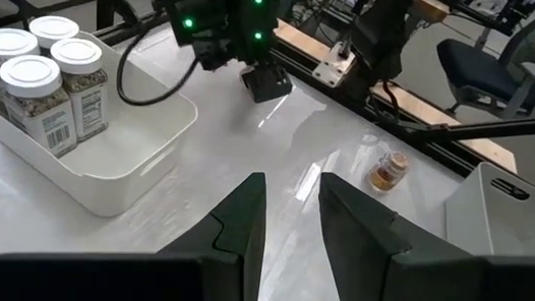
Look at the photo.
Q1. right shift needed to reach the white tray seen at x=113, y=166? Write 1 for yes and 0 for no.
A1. 0

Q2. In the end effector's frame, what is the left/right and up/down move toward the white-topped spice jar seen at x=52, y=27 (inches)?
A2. left 8.8 in; up 1.6 in

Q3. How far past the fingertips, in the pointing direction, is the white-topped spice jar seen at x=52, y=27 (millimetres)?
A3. around 245 mm

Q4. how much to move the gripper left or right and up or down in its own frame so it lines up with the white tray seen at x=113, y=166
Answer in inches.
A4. left 7.1 in; down 4.2 in

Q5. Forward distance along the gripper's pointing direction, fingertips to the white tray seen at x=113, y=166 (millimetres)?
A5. around 234 mm

